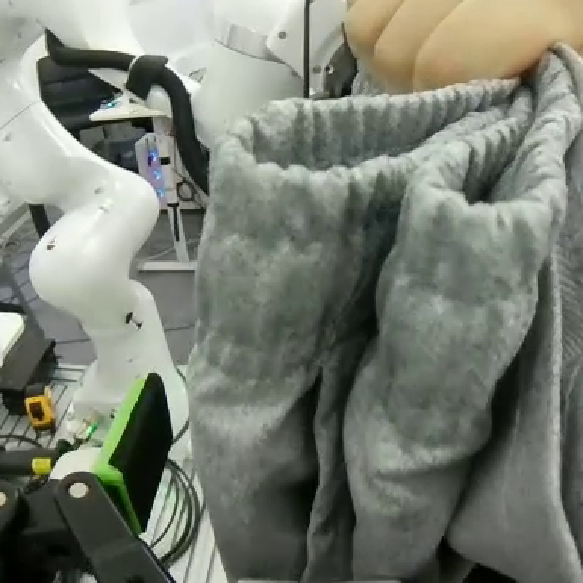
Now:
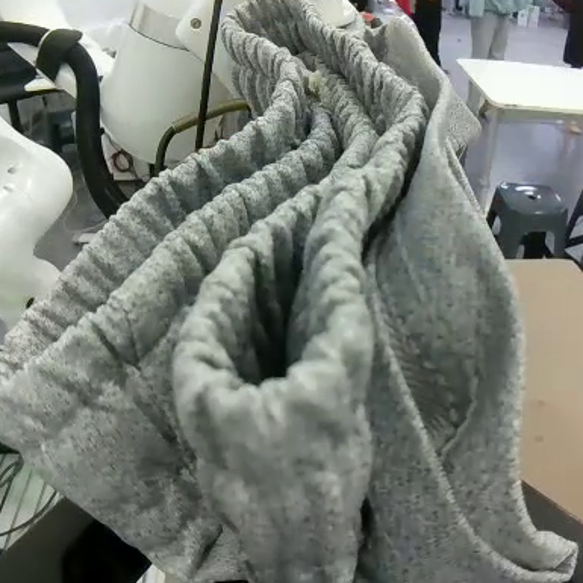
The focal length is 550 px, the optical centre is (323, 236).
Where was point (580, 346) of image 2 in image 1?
out of view
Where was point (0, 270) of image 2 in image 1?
[96, 288]
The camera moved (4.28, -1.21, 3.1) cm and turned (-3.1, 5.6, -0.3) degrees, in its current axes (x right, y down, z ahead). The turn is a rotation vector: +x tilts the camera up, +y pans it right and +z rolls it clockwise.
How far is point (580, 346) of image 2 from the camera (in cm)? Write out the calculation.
In image 1: out of view, so can't triangulate
Depth ≈ 71.0 cm
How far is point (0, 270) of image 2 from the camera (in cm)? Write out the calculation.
In image 1: (96, 288)
Lens distortion: too large to triangulate
Depth ≈ 55.9 cm
